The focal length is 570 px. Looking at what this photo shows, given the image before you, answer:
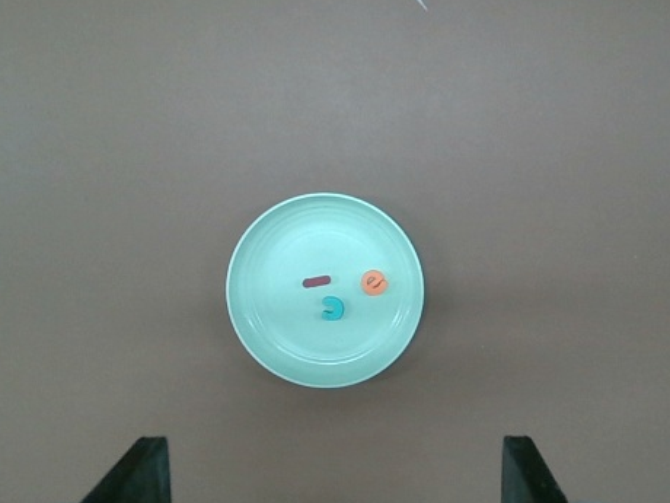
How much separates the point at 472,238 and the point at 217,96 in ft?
0.972

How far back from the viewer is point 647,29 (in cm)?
53.6

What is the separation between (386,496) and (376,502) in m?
0.013

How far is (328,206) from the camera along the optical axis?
1.856ft

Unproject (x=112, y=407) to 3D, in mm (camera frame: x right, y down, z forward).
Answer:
(-236, 166, 622)

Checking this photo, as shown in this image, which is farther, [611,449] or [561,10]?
[611,449]

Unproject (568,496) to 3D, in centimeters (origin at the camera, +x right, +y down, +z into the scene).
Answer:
(25.5, 26.6, 60.2)

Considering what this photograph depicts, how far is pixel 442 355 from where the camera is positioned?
59.2 centimetres

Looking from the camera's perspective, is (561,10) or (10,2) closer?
(561,10)

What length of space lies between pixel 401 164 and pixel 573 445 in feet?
1.160

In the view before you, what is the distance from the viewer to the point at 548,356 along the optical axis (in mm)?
585

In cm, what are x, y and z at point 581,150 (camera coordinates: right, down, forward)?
(25.2, -10.3, 55.6)

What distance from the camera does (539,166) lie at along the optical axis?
1.841 feet

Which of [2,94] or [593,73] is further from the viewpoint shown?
[2,94]

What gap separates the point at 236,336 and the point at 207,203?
142 millimetres

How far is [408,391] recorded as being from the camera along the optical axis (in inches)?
23.60

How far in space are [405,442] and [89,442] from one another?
340 mm

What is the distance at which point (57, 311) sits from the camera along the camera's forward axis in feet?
2.010

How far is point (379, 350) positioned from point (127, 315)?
267mm

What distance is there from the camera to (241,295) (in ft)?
1.901

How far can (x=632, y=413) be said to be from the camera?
0.586 m
